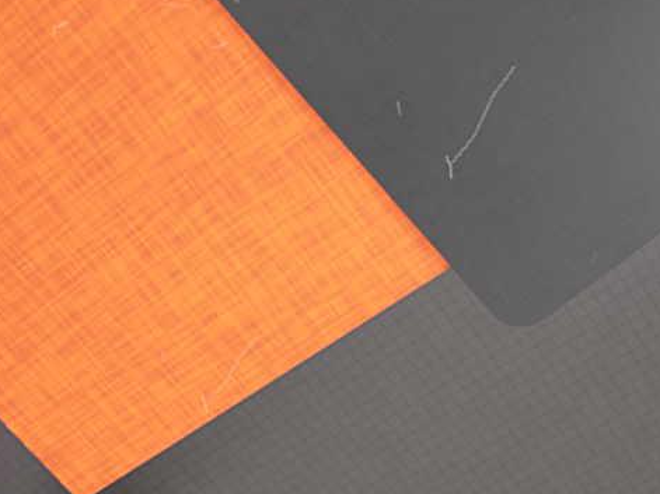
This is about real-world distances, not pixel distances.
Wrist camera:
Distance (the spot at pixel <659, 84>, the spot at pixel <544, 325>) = 97 cm.
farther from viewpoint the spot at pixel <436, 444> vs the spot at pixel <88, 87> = The spot at pixel <436, 444>.
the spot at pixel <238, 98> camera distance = 25 cm.
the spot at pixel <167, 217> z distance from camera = 26 cm.
